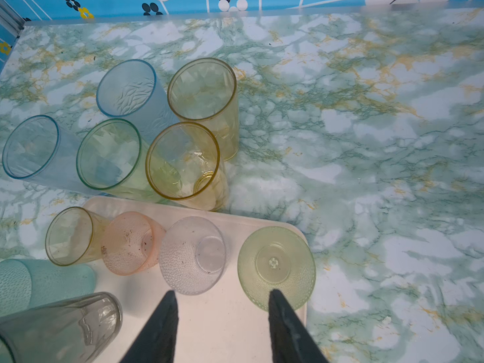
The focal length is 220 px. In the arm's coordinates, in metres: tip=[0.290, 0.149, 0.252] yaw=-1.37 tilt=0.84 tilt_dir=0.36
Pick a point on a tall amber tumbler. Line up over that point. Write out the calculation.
Tall amber tumbler: at (187, 146)
Spot straight below the gripper: (243, 279)
Gap right in the image ≈ -0.066 m
Gap up in the image ≈ 0.147 m
Image right, in the arm's axes = (cos(yaw), sin(yaw)) = (cos(-1.37), sin(-1.37)) = (0.199, -0.980)
Image up, in the arm's axes = (-sin(yaw), cos(yaw)) = (0.980, 0.199)
Move = gap right · image right + gap up · image up = -0.066 · (0.199, -0.980) + 0.147 · (0.980, 0.199) = (0.131, 0.094) m
New position = tip + move = (0.290, 0.149) + (0.131, 0.094) = (0.421, 0.243) m
Length of the move = √(0.131² + 0.094²) = 0.161 m
Already lined up (within 0.02 m)? 0.161 ≥ 0.02, so no
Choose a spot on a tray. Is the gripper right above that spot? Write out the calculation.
Tray: at (222, 342)
Spot straight below the gripper: (243, 279)
Gap right in the image ≈ -0.039 m
Gap up in the image ≈ -0.078 m
Image right, in the arm's axes = (cos(yaw), sin(yaw)) = (cos(-1.37), sin(-1.37)) = (0.199, -0.980)
Image up, in the arm's axes = (-sin(yaw), cos(yaw)) = (0.980, 0.199)
Move = gap right · image right + gap up · image up = -0.039 · (0.199, -0.980) + (-0.078) · (0.980, 0.199) = (-0.084, 0.023) m
New position = tip + move = (0.290, 0.149) + (-0.084, 0.023) = (0.206, 0.172) m
Length of the move = √((-0.084)² + 0.023²) = 0.087 m
Lined up (within 0.02 m)? 0.087 ≥ 0.02, so no
